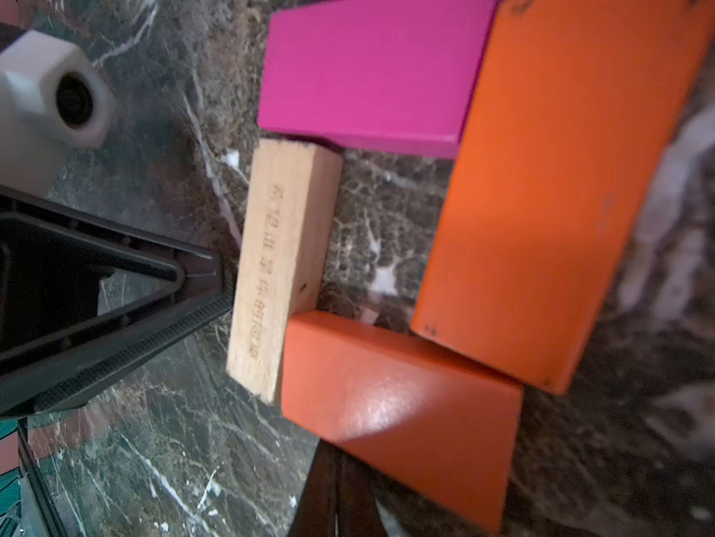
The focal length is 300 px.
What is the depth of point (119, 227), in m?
0.102
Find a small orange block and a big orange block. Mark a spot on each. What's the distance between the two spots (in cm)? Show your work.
Small orange block: at (396, 399), depth ≈ 7.0 cm
Big orange block: at (559, 186), depth ≈ 5.1 cm
Offset across the image ≈ 4.7 cm
Depth offset = 7.0 − 5.1 = 1.9 cm
Total distance = √(offset across the image² + depth offset²) = √(4.7² + 1.9²) = 5.1 cm
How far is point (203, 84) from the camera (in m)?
0.129
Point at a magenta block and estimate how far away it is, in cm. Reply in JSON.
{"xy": [363, 74], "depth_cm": 7.0}
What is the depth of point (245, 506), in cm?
13.0
